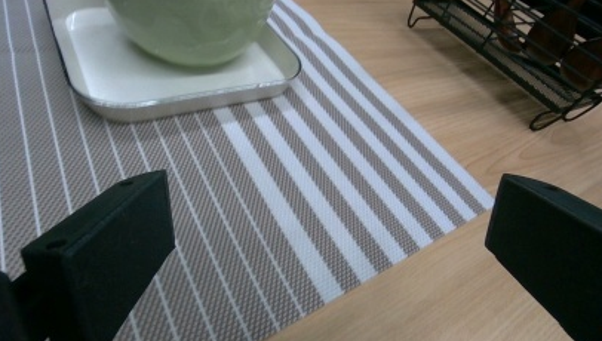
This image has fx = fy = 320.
Query: Identify whichever of the rack at (x=549, y=76) and the spot at (x=153, y=18) lies farther from the camera.
Result: The rack at (x=549, y=76)
Query: Need depth of the bowl at (x=189, y=27) from the camera. Round it.
Result: Approx. 7 in
Query: Tell me the distance from the viewpoint to the spot at (x=552, y=110). Round it.
Result: Approx. 11 in
